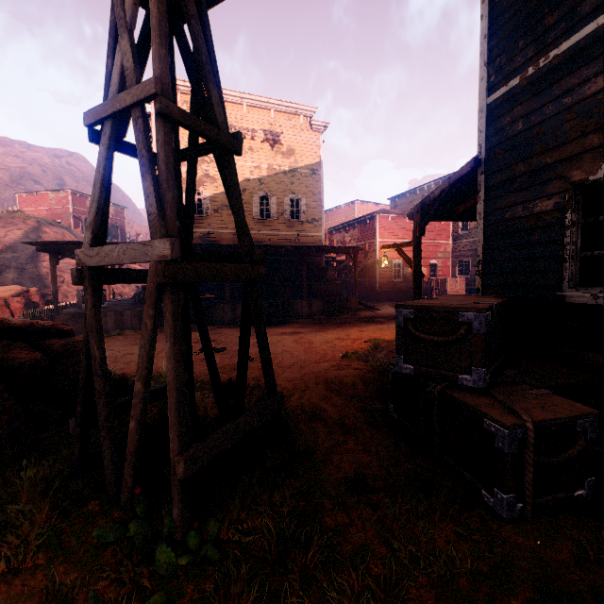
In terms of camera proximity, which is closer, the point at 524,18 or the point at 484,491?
the point at 484,491

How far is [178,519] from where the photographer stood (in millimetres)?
2494

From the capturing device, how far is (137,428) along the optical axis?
8.95 ft

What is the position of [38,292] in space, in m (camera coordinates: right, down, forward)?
(-15.59, -0.59, 17.84)

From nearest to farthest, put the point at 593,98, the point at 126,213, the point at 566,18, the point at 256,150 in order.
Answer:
the point at 593,98
the point at 566,18
the point at 256,150
the point at 126,213

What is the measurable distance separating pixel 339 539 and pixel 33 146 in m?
105

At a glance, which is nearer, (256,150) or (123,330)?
(123,330)

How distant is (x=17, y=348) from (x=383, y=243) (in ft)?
77.0

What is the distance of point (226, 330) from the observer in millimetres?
12547

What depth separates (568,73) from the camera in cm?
396

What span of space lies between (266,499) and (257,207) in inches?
690

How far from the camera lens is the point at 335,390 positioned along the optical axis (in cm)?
503

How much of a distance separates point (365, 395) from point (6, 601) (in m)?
4.26

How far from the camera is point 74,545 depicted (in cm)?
247

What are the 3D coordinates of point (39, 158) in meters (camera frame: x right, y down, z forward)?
(-62.28, -34.10, 71.56)

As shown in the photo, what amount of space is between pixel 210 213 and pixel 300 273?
654cm

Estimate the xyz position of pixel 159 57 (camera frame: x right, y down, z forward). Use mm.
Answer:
(-1289, -2208, 2723)

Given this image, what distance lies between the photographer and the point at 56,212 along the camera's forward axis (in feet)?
131

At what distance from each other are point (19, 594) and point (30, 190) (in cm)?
8691

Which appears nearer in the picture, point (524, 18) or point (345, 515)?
point (345, 515)

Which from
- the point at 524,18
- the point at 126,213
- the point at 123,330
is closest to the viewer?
the point at 524,18

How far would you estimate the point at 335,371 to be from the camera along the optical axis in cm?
554

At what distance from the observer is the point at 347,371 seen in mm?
5492
